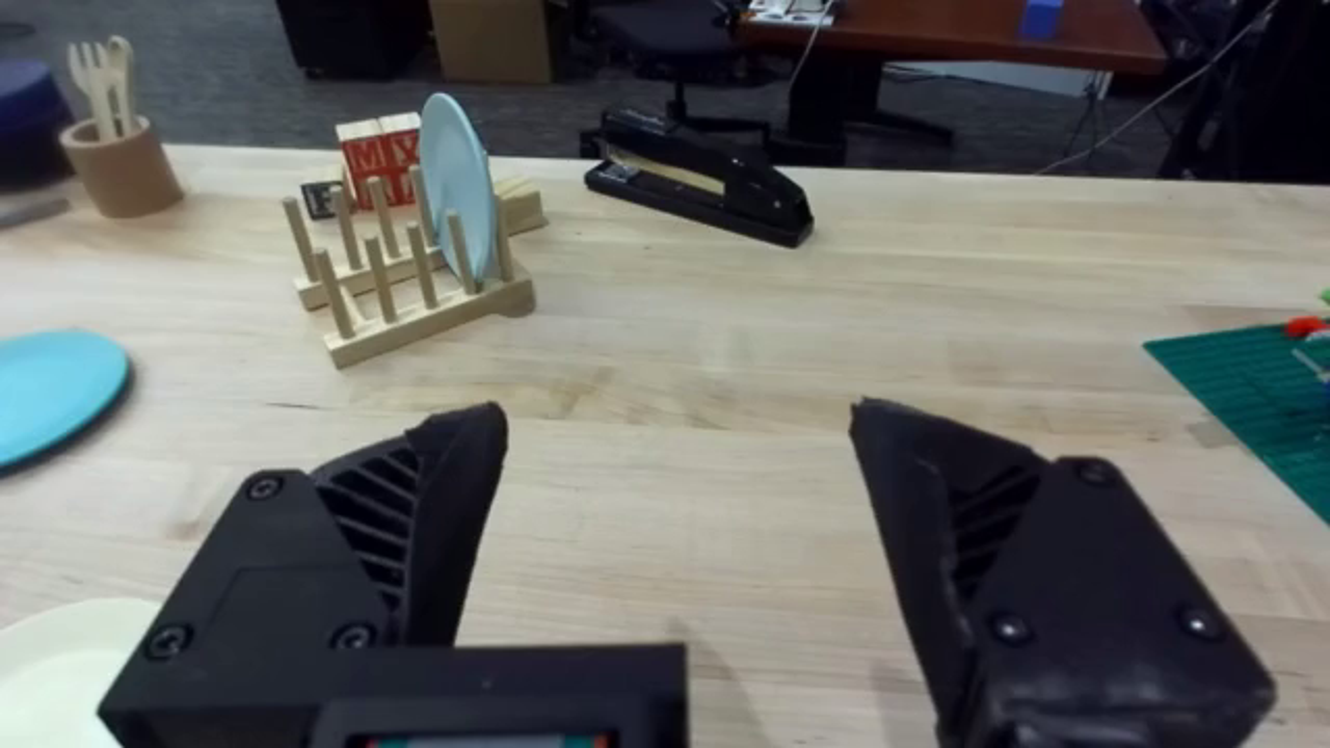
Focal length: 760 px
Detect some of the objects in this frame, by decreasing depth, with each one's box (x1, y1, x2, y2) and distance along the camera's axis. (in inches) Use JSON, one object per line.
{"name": "cardboard box", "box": [430, 0, 553, 83], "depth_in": 118.4}
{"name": "brown wooden desk", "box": [738, 0, 1166, 164], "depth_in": 89.4}
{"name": "black office chair", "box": [582, 0, 771, 158], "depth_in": 75.9}
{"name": "wooden fork", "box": [69, 44, 116, 141], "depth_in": 22.2}
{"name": "black stapler", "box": [584, 108, 813, 247], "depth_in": 22.1}
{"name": "wooden cup", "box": [60, 116, 183, 218], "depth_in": 22.0}
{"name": "light blue plate", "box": [420, 94, 497, 278], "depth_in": 17.5}
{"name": "green building baseplate", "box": [1145, 326, 1330, 522], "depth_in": 16.8}
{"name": "light blue plate", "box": [0, 330, 129, 468], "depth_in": 16.6}
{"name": "white plate", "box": [0, 598, 160, 748], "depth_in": 11.7}

